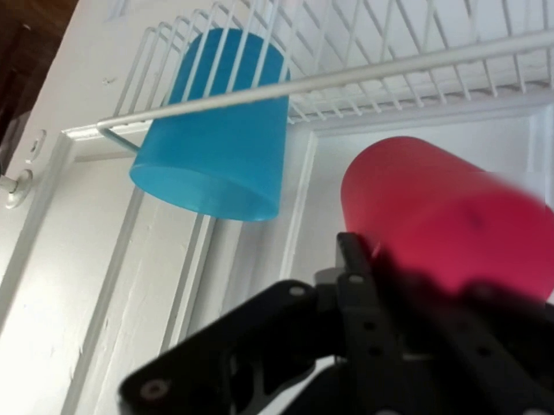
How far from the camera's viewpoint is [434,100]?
0.25 m

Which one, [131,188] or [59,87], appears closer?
[131,188]

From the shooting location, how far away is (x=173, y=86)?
21.6 cm

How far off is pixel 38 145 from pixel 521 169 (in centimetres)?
52.9

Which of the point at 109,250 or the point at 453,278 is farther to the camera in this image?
the point at 109,250

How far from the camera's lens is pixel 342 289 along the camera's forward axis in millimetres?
121

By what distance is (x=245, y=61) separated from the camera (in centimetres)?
21.1

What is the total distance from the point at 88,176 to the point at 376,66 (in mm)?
396

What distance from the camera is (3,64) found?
1.83 meters

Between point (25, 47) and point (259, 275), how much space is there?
6.383ft

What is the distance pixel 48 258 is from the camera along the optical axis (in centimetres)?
44.4

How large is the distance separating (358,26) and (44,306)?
386 mm

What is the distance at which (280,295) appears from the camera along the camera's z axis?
11.7 cm

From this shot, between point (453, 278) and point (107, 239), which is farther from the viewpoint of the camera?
point (107, 239)

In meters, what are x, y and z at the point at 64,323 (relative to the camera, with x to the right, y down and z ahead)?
(-0.193, 0.106, 0.390)

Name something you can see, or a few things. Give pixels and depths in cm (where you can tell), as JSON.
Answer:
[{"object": "light blue cup", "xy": [225, 133], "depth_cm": 18.8}, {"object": "pink cup", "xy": [433, 196], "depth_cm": 12.5}, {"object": "white wire door basket", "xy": [375, 78]}]

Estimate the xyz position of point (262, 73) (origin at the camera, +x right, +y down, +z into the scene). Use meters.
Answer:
(-0.007, -0.067, 0.211)

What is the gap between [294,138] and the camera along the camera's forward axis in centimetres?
30.6
